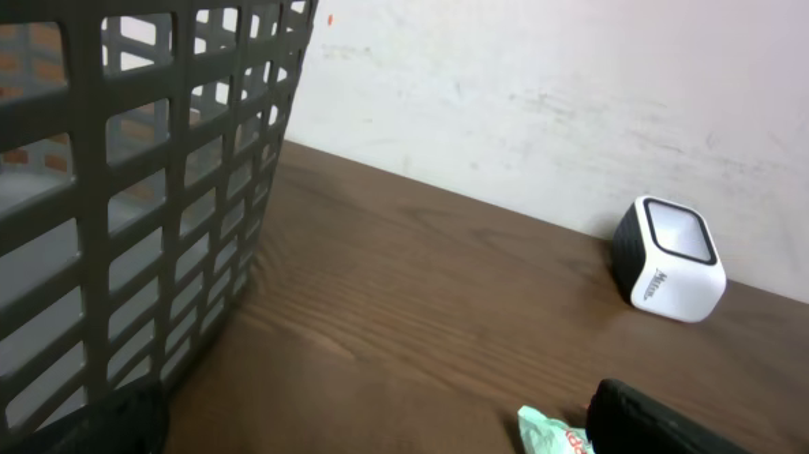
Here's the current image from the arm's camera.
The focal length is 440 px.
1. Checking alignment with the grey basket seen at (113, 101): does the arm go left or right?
Left.
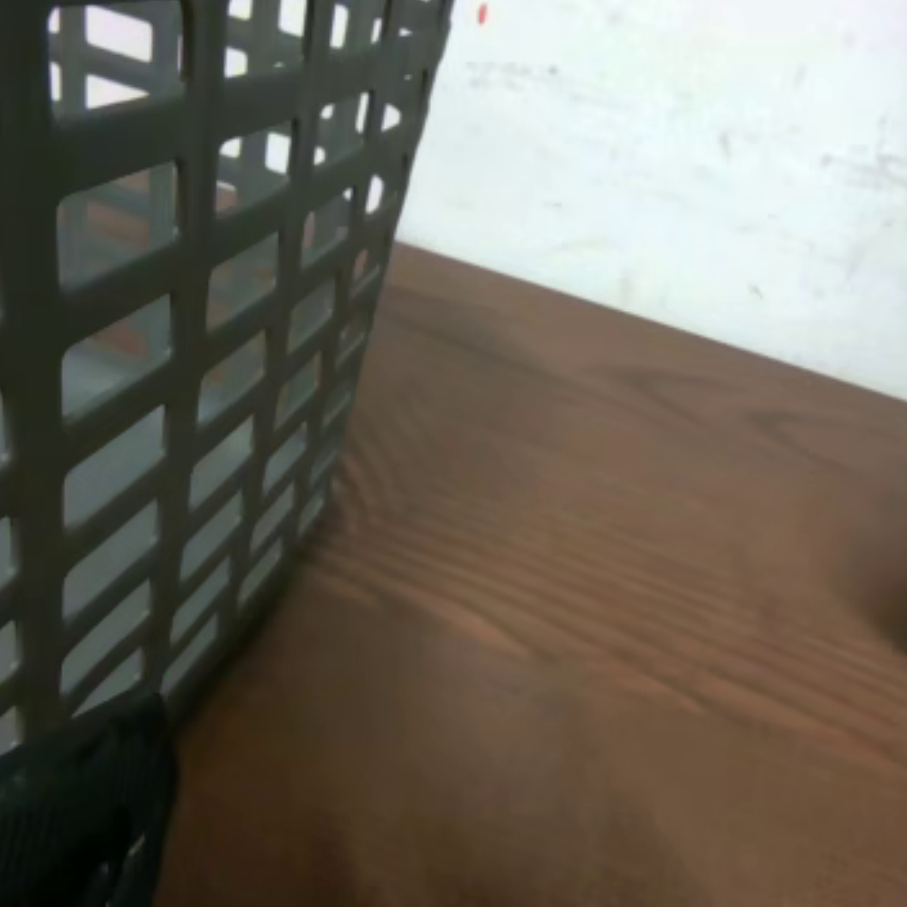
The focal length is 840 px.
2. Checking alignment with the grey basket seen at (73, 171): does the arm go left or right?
Left.
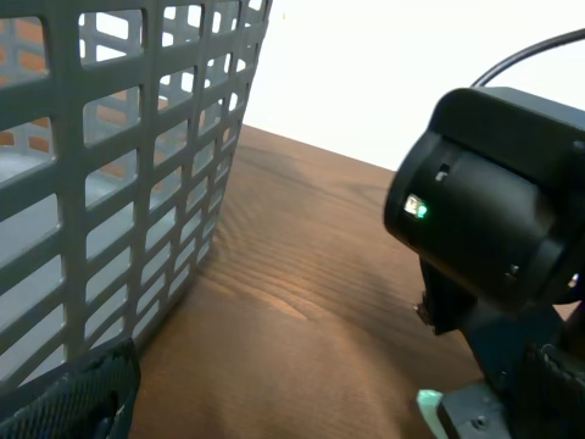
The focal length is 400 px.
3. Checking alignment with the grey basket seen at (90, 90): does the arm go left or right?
Left.
